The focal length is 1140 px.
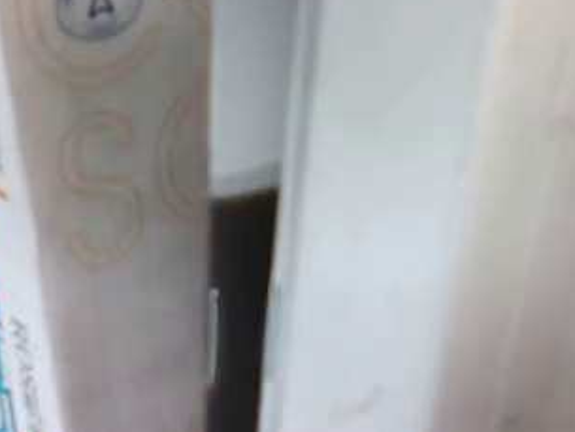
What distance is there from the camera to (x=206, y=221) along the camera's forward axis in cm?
18.4

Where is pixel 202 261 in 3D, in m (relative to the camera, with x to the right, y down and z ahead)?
(-0.014, 0.007, 0.186)

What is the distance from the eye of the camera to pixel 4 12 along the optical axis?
15.1 centimetres

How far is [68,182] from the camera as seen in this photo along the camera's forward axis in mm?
165

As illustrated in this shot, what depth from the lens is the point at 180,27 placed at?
169mm

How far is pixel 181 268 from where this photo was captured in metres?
0.184

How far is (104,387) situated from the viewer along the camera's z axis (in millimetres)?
181

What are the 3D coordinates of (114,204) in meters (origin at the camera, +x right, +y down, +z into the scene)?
(-0.026, -0.002, 0.171)

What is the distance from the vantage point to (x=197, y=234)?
184mm

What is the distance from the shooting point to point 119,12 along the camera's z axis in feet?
0.530

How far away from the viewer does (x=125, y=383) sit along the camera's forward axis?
7.21 inches

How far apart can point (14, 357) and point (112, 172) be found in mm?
35

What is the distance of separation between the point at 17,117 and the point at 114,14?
0.020 metres

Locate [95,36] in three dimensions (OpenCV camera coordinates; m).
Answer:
(-0.027, -0.025, 0.160)

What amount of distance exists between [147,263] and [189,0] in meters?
0.042
